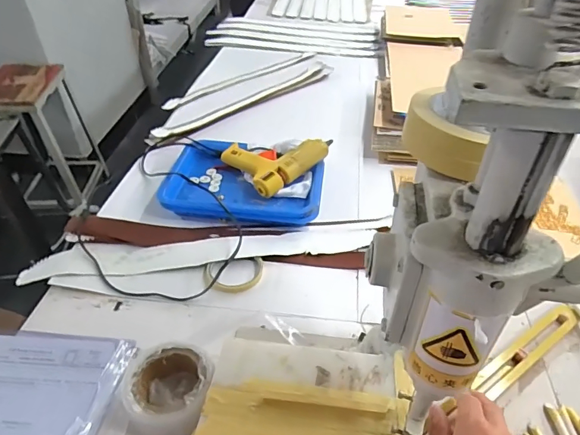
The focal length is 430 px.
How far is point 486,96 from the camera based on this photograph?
0.189 metres

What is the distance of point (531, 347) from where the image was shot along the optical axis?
489 mm

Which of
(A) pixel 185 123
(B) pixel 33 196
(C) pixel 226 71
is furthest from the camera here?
(B) pixel 33 196

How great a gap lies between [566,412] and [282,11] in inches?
62.19

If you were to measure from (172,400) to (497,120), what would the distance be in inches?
17.88

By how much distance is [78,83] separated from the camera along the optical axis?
5.845 feet

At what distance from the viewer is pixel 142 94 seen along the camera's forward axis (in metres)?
2.258

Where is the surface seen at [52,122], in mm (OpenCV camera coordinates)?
(-915, -363, 1707)

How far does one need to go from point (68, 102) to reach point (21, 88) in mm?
260

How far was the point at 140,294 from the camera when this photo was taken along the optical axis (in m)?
0.638

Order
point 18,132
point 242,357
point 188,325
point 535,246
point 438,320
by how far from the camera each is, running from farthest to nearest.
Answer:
point 18,132
point 188,325
point 242,357
point 438,320
point 535,246

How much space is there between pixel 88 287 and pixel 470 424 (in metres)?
0.532

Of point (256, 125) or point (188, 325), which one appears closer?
point (188, 325)

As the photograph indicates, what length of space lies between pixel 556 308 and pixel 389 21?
3.708 feet

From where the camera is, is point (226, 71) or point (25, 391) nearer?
point (25, 391)

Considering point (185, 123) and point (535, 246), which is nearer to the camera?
point (535, 246)

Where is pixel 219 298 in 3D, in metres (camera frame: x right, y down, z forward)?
(-0.103, 0.119, 0.630)

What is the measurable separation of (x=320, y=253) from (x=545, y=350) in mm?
341

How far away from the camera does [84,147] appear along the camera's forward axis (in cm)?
185.8

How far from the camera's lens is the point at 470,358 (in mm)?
285

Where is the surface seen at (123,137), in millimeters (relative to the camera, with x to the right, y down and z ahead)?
(-783, -374, 2071)

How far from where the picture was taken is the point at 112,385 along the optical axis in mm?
522

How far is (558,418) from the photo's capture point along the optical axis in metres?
0.428
